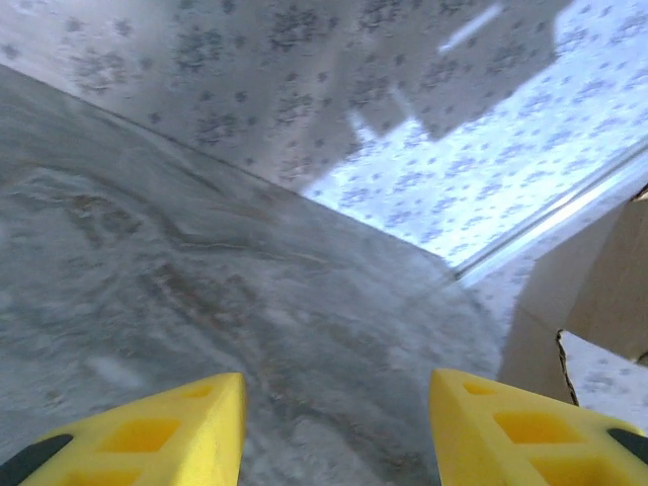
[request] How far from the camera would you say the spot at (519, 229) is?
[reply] 823 mm
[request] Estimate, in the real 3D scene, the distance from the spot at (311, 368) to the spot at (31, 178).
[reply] 258 mm
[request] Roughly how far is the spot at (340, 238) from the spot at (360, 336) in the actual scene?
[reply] 158 mm
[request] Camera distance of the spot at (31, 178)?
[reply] 270 mm
